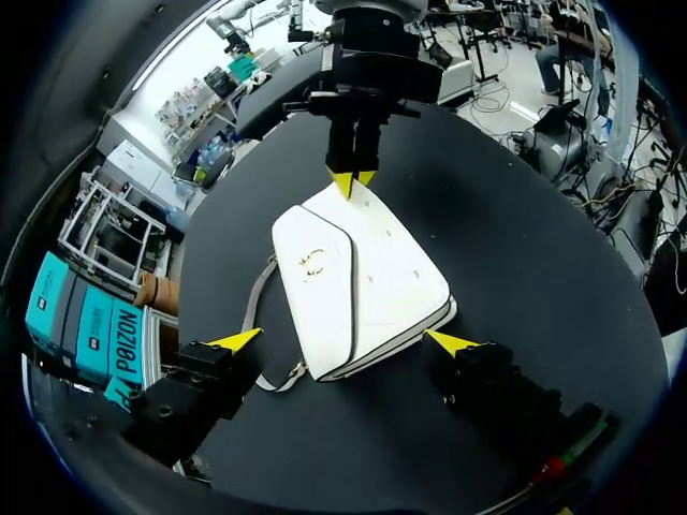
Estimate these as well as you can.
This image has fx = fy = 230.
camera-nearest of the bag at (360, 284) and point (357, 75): Point (357, 75).
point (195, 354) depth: 6.7cm.
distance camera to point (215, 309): 35.5cm.
